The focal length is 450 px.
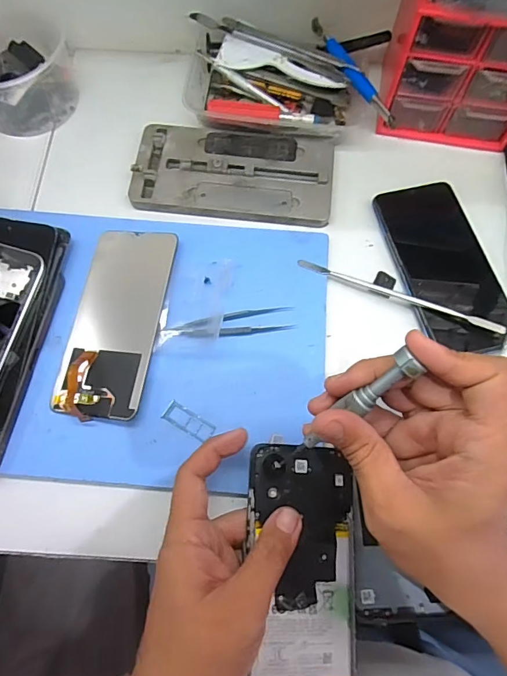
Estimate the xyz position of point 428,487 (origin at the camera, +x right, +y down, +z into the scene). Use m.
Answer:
(0.087, 0.074, 0.222)

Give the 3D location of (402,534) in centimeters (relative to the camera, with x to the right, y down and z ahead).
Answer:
(7.2, 9.6, 21.7)

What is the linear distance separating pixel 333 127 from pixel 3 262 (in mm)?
317

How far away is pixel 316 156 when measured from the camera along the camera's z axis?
1.347ft

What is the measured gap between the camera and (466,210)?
39.5 centimetres

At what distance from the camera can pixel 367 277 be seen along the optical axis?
1.252 ft

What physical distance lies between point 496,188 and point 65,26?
45.2 cm

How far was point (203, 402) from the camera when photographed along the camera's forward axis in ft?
1.107

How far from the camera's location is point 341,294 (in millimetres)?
378

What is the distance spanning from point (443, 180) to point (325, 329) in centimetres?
18.5

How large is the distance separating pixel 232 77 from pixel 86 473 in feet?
1.222

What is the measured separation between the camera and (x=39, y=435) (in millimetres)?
324

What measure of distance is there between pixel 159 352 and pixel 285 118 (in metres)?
0.241

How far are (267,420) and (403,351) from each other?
13.6 centimetres

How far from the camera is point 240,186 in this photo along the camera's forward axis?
0.399m

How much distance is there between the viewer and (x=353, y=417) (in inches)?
9.46

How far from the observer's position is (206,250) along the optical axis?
14.91 inches

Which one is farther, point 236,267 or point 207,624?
point 236,267

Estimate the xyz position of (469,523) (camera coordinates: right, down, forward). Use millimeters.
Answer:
(100, 86, 208)

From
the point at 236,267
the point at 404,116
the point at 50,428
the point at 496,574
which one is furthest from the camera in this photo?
the point at 404,116

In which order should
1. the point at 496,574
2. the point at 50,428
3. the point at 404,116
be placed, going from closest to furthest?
the point at 496,574
the point at 50,428
the point at 404,116

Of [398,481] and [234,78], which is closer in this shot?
[398,481]
